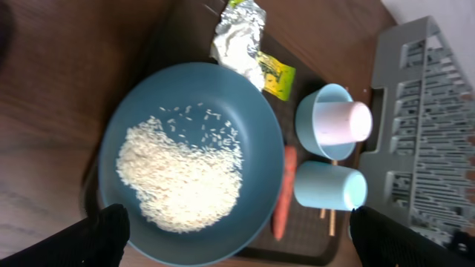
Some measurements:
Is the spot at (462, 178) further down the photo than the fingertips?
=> No
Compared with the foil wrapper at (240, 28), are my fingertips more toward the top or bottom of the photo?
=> Bottom
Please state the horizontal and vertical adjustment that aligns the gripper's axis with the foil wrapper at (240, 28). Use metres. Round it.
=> Right by 0.00 metres and up by 0.06 metres
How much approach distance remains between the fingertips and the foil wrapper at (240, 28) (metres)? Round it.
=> ~0.23 metres
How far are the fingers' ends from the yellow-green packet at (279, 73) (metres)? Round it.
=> ~0.28 metres
